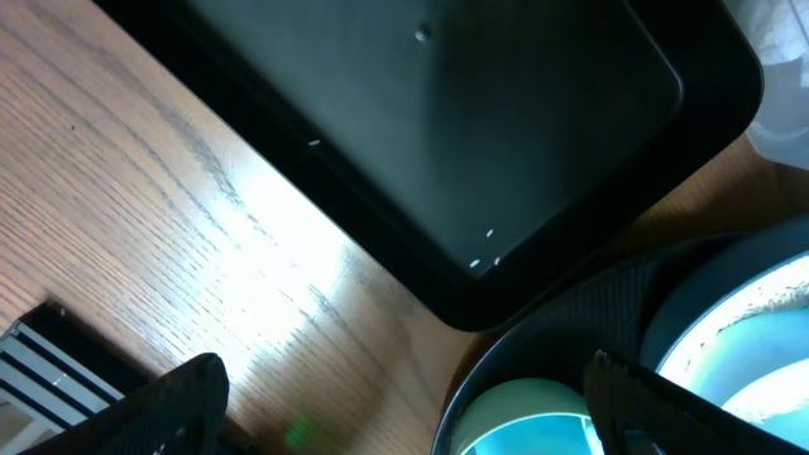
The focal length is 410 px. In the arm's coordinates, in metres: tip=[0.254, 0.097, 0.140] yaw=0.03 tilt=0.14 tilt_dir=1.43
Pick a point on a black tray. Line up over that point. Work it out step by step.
Black tray: pixel (579, 96)
Going straight down, the gripper lands at: (400, 204)
Offset right in the image ≈ 0.097 m
Offset up in the image ≈ 0.062 m
Image right, in the arm's axes = (cos(yaw), sin(yaw)) = (cos(0.03), sin(0.03)) = (1.000, 0.030)
Image up, in the arm's axes = (-sin(yaw), cos(yaw)) = (-0.030, 1.000)
Move = offset right × image right + offset up × image up = 0.097 × (1.000, 0.030) + 0.062 × (-0.030, 1.000) = (0.095, 0.065) m
New position = tip + move = (0.254, 0.097) + (0.095, 0.065) = (0.349, 0.162) m
Distance to move = √(0.095² + 0.065²) = 0.115 m
Already lined up (within 0.02 m)? 0.115 ≥ 0.02, so no
